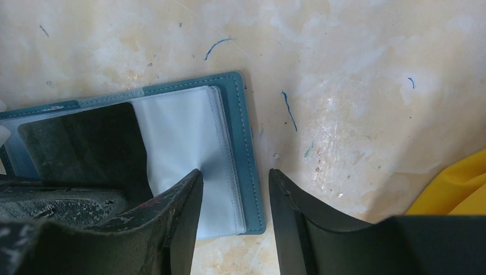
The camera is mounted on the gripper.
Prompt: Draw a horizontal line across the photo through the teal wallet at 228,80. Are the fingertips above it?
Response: no

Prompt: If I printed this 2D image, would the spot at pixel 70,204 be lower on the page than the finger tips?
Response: yes

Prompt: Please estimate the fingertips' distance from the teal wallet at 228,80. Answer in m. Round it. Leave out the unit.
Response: 0.05

